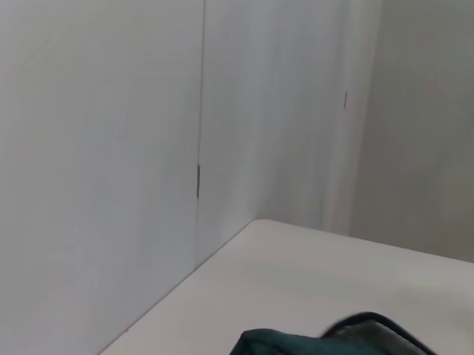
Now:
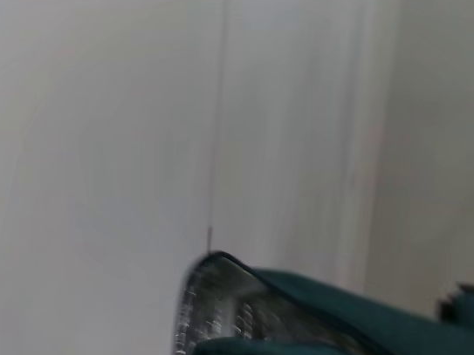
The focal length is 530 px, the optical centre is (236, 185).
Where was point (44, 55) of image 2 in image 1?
[1, 16]
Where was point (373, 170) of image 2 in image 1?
[363, 92]
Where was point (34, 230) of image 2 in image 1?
[8, 204]
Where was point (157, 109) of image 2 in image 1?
[132, 60]
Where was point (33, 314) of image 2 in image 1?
[15, 285]
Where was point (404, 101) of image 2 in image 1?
[397, 18]
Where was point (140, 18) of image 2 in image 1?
out of view
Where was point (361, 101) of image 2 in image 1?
[352, 22]
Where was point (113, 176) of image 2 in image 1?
[88, 137]
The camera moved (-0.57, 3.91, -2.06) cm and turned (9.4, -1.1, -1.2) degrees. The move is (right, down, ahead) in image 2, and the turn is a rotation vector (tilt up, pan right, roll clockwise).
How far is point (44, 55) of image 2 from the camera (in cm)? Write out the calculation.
Same point in image 1: (1, 16)
Lens distortion: small
Without the rotation = (1, 16) rotated by (-9.4, 1.1, 1.2) degrees = (24, 104)
Shift in y = 104 - 55 = 49 px
Pixels from centre = 104 - 185 = -81 px
Depth = (focal length * move down - pixels from centre * move ahead) / shift = (530 * 3.91 - (-81) * (-2.06)) / 49 = (2072.3 - 166.86) / 49 = 1905.44 / 49 = 38.9 cm
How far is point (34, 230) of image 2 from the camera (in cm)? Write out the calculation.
Same point in image 1: (8, 204)
Lens distortion: small
Without the rotation = (8, 204) rotated by (-9.4, 1.1, 1.2) degrees = (15, 287)
Shift in y = 287 - 230 = 57 px
Pixels from centre = 287 - 185 = 102 px
Depth = (focal length * move down - pixels from centre * move ahead) / shift = (530 * 3.91 - 102 * (-2.06)) / 57 = (2072.3 - (-210.12)) / 57 = 2282.42 / 57 = 40.0 cm
